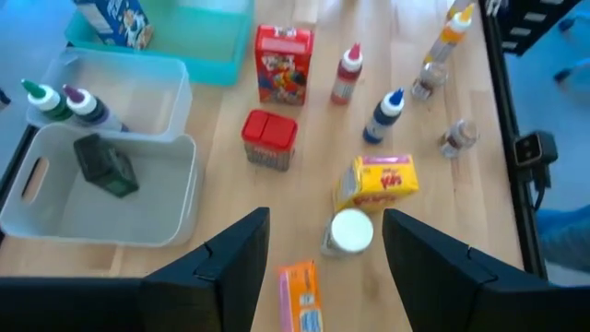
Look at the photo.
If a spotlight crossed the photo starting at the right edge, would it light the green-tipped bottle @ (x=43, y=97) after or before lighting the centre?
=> after
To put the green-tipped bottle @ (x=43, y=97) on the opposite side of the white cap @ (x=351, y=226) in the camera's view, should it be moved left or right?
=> right
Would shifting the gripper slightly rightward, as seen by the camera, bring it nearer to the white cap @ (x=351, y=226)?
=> yes
